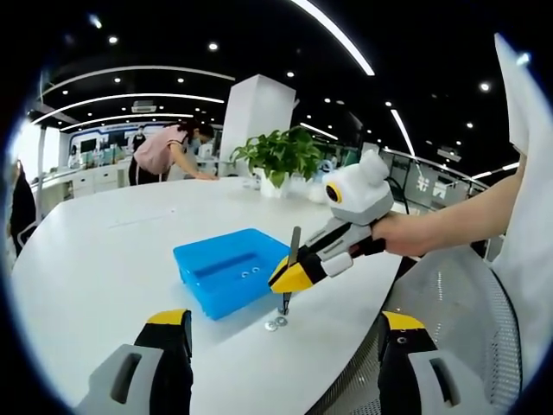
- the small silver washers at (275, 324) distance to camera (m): 0.214
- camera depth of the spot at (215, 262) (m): 0.295
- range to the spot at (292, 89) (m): 2.905
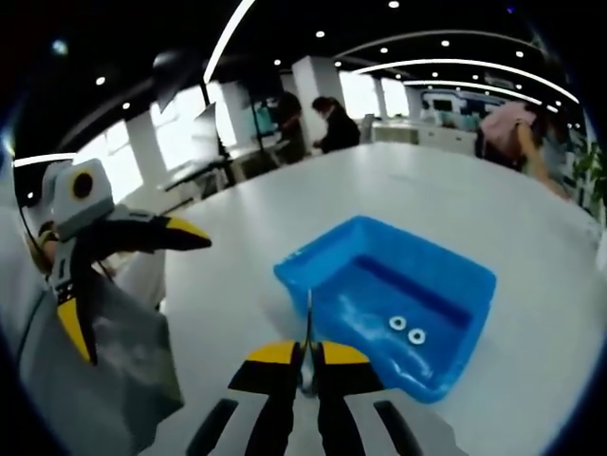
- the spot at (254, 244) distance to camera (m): 0.326
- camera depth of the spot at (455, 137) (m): 1.665
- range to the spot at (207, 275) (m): 0.280
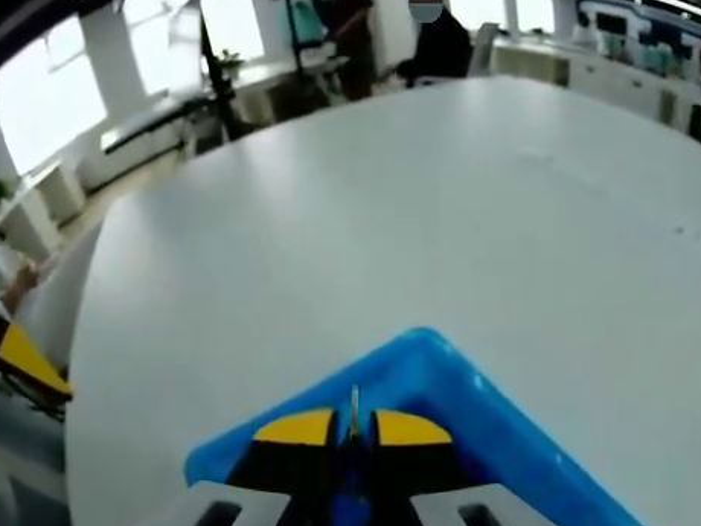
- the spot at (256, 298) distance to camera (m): 0.250
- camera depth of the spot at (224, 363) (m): 0.204
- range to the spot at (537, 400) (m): 0.148
